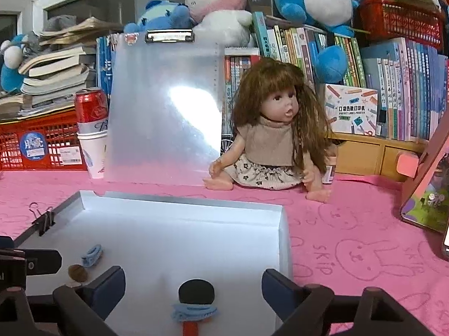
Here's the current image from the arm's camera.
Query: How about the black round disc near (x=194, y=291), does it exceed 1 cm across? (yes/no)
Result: Yes.
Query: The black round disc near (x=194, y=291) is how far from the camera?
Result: 24.7 cm.
